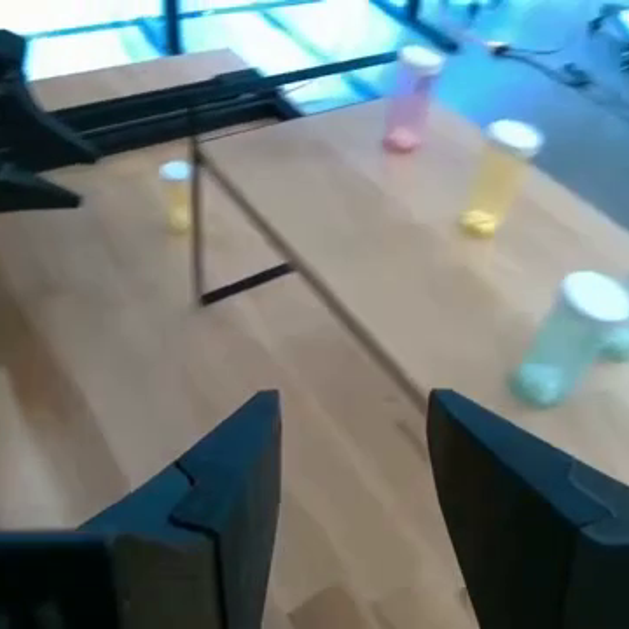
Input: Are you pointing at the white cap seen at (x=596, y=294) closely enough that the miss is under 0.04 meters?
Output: No
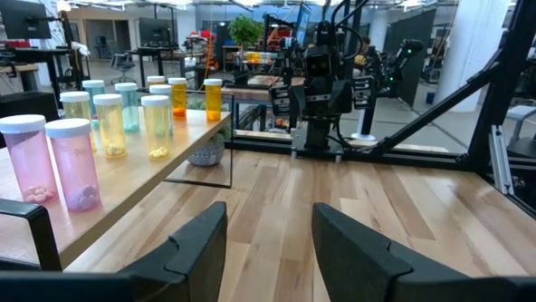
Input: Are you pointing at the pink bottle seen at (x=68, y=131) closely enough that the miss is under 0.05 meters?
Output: No
